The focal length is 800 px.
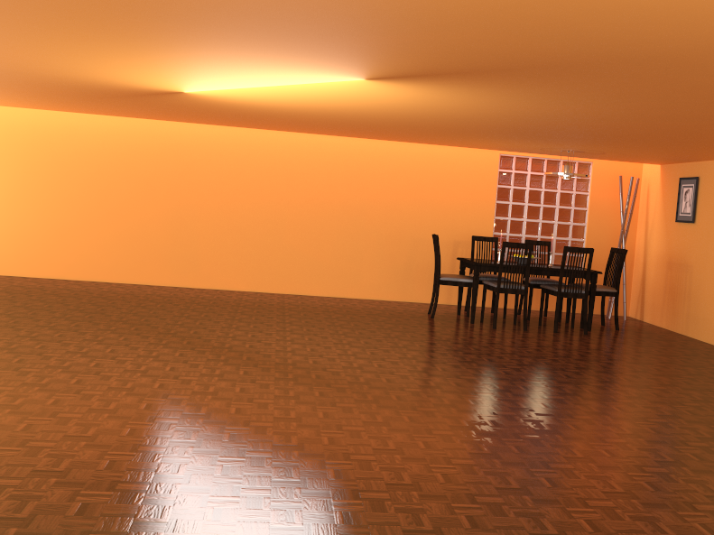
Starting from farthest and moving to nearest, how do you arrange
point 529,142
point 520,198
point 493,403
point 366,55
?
point 520,198, point 529,142, point 493,403, point 366,55

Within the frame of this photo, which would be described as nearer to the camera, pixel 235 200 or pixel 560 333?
pixel 560 333

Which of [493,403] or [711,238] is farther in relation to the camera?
[711,238]

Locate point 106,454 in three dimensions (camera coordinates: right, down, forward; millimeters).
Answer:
(-958, 713, 3106)

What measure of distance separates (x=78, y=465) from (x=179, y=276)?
225 inches

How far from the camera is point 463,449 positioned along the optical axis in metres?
3.51

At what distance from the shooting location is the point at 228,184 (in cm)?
856

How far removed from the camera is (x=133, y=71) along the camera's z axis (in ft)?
15.7

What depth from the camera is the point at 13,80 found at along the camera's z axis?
5720 mm

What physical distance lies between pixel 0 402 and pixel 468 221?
5987 mm

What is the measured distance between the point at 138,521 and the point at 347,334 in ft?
12.8

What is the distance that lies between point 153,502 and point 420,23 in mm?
1920

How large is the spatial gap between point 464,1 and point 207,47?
5.31 ft

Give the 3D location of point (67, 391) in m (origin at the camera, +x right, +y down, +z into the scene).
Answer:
(-1.42, 0.61, 3.99)

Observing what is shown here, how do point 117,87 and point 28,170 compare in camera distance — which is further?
point 28,170

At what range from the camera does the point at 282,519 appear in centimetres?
261

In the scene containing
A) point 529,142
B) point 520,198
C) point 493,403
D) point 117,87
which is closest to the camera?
point 493,403

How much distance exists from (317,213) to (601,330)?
319cm

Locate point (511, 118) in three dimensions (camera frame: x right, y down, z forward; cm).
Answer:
(108, -105, 556)

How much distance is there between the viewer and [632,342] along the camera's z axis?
7099mm

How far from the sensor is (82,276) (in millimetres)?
8492

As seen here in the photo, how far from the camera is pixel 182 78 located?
192 inches

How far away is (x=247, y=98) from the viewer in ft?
18.6
